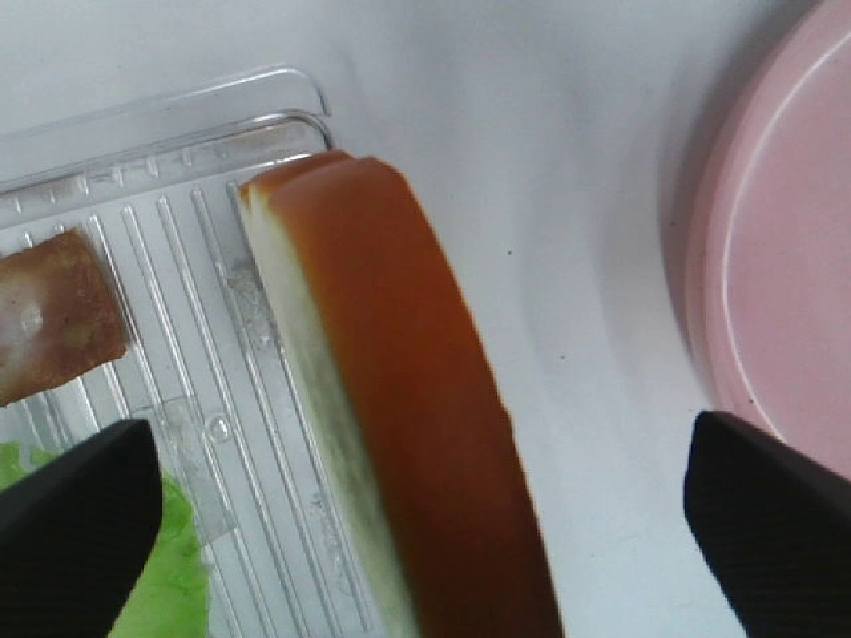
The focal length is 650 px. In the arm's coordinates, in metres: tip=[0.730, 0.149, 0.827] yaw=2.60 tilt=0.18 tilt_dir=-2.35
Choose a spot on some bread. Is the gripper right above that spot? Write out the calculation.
Bread: at (456, 511)
Going straight down, the gripper lands at: (422, 462)
Offset right in the picture ~ 0.002 m
Offset up in the picture ~ 0.014 m, after correcting for the viewing angle (in raw pixels, the point is below the landing spot)
Picture right, in the arm's axes = (cos(yaw), sin(yaw)) = (cos(2.60), sin(2.60)) = (-0.857, 0.516)
Picture up, in the arm's axes = (-sin(yaw), cos(yaw)) = (-0.516, -0.857)
Move = offset right * picture right + offset up * picture up = 0.002 * (-0.857, 0.516) + 0.014 * (-0.516, -0.857) = (-0.009, -0.011) m
Target = tip + move = (0.730, 0.149) + (-0.009, -0.011) = (0.721, 0.138) m
Distance to move = sqrt((-0.009)**2 + (-0.011)**2) = 0.014 m
Lined up (within 0.02 m)? 0.014 < 0.02, so yes
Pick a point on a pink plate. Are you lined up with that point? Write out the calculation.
Pink plate: at (769, 251)
Going straight down, the gripper lands at: (422, 462)
Offset right in the picture ~ 0.113 m
Offset up in the picture ~ 0.029 m
Picture right, in the arm's axes = (cos(yaw), sin(yaw)) = (cos(2.60), sin(2.60)) = (-0.857, 0.516)
Picture up, in the arm's axes = (-sin(yaw), cos(yaw)) = (-0.516, -0.857)
Move = offset right * picture right + offset up * picture up = 0.113 * (-0.857, 0.516) + 0.029 * (-0.516, -0.857) = (-0.112, 0.033) m
Target = tip + move = (0.730, 0.149) + (-0.112, 0.033) = (0.618, 0.182) m
Distance to move = sqrt((-0.112)**2 + 0.033**2) = 0.117 m
Lined up (within 0.02 m)? 0.117 >= 0.02, so no
